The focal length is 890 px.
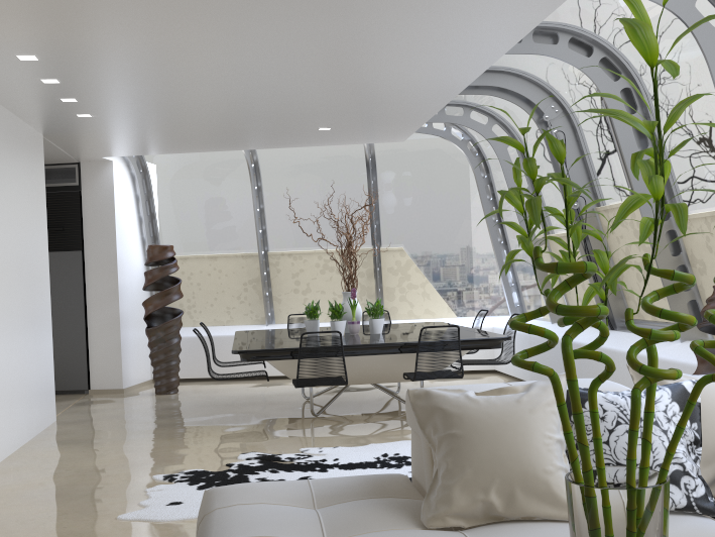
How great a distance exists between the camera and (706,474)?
3250mm

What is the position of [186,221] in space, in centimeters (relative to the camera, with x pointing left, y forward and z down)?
(234, 1232, -64)

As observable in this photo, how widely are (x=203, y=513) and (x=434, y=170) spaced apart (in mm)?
8687

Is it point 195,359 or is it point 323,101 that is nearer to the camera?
point 323,101

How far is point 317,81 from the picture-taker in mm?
7119

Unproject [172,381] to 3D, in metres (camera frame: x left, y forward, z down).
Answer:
(2.25, 10.95, 1.37)

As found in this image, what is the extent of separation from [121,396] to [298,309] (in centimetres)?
270

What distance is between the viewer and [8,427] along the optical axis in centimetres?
739

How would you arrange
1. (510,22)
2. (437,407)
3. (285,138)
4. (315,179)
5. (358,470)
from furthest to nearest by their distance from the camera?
(315,179), (285,138), (358,470), (510,22), (437,407)

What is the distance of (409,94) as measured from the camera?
7749 mm

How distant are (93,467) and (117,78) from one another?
2917 millimetres

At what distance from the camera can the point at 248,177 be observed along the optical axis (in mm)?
12047

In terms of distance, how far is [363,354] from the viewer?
7.84 meters

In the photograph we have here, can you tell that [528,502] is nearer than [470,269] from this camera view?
Yes

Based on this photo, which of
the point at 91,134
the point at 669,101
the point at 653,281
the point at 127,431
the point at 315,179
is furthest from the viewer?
the point at 315,179

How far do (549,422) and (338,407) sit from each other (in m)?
6.23

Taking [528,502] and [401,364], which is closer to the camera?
[528,502]

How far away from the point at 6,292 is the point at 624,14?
5.35m

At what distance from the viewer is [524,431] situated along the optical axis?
311 centimetres

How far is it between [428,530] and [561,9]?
467 centimetres

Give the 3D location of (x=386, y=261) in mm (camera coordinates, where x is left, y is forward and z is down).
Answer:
(-398, 12102, -87)

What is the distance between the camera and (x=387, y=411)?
8.85 m

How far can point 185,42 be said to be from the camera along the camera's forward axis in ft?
19.2
